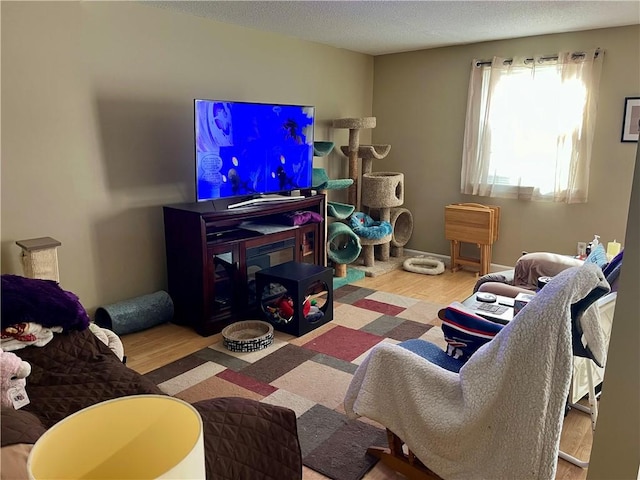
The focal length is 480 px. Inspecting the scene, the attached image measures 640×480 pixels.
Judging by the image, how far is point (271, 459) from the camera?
144 centimetres

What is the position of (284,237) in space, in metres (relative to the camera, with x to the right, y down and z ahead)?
(-0.27, -0.02, 3.69)

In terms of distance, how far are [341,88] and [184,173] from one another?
81.7 inches

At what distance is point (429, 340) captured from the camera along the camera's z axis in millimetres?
3195

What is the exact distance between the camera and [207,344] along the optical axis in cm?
314

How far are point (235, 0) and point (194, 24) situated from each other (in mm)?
556

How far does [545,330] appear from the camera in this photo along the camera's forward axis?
1.38 m

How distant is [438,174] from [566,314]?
3815mm

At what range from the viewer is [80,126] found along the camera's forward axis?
9.96 ft

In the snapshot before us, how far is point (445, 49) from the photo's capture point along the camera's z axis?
188 inches

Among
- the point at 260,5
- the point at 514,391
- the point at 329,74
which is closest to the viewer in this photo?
the point at 514,391

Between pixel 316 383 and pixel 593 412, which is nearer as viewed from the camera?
pixel 593 412

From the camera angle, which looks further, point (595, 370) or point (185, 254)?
point (185, 254)

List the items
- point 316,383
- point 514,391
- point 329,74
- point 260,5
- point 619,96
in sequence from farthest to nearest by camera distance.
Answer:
point 329,74 > point 619,96 > point 260,5 > point 316,383 > point 514,391

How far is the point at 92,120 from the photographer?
3.09 metres

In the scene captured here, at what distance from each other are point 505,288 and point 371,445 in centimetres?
139

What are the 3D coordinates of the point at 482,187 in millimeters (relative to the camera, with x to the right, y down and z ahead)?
(1584, -512, 4711)

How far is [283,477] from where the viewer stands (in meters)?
1.44

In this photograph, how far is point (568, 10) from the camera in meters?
3.35

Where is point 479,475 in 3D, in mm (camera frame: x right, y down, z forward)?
(528, 780, 1600)

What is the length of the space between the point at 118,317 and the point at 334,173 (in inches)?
107

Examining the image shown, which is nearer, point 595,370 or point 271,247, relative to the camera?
point 595,370

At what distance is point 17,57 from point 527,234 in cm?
420
